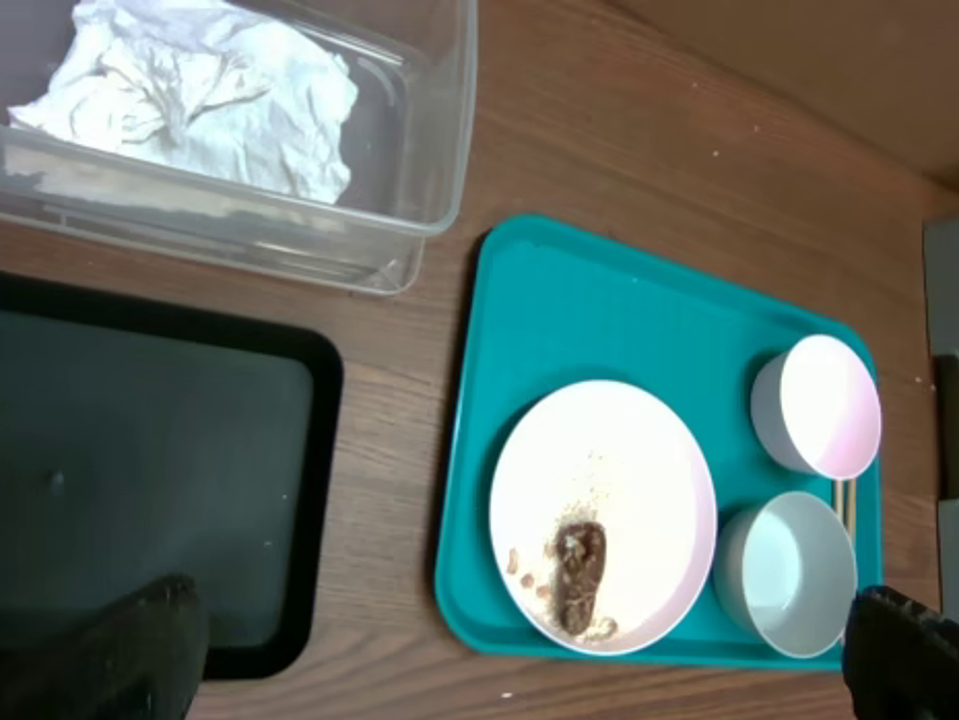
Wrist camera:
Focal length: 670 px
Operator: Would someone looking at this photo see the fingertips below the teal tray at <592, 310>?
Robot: Yes.
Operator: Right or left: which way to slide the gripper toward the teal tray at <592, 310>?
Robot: Right, no doubt.
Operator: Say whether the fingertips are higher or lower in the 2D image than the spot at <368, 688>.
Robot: The fingertips are higher in the 2D image.
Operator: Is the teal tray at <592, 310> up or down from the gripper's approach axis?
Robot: It's down in the gripper's frame.
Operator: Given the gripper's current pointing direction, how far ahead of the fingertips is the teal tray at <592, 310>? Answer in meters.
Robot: 0.416 meters or so.
